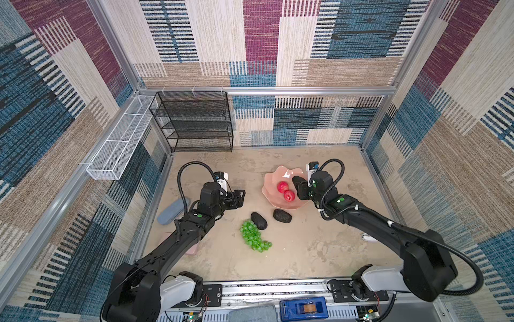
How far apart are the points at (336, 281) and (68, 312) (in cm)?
87.2
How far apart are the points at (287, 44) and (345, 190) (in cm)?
72.9
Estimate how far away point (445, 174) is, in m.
0.720
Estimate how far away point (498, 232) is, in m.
0.569
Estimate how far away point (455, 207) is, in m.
0.691
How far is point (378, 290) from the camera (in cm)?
61.1
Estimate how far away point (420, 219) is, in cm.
84.5
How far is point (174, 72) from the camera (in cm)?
90.2
